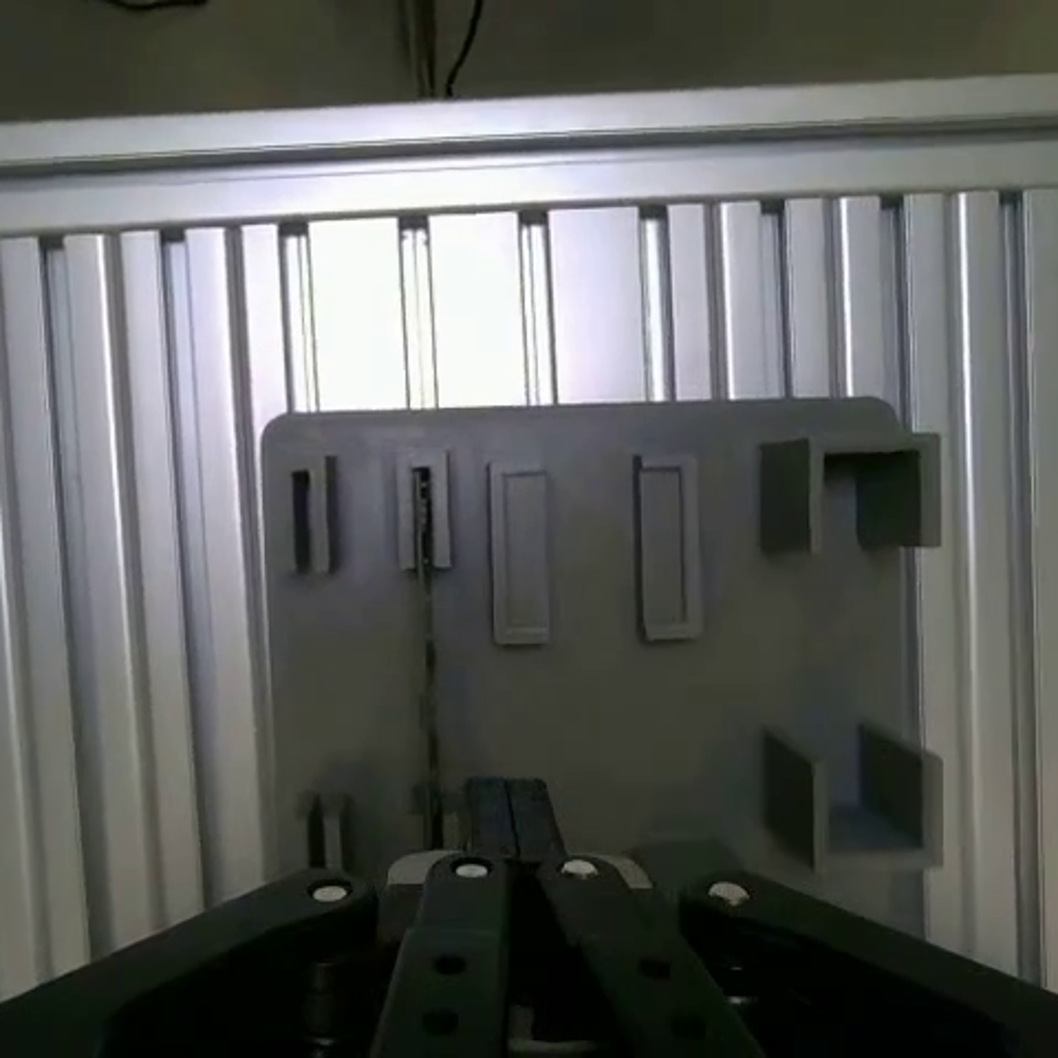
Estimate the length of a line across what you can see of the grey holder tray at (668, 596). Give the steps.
Physical size ~ 20.9 cm
Opposite edges: (273, 654), (907, 642)
Apparent size = sqrt((907 - 273)**2 + (654 - 642)**2) = 634 px
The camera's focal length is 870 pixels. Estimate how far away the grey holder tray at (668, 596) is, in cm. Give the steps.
Depth = focal length * physical size / apparent size = 870 * 20.9 / 634 = 28.7 cm
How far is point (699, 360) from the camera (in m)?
0.288
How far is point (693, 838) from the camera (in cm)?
28.5
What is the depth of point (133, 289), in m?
0.287
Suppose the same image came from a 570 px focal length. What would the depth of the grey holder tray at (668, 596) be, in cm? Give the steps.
Depth = focal length * physical size / apparent size = 570 * 20.9 / 634 = 18.8 cm
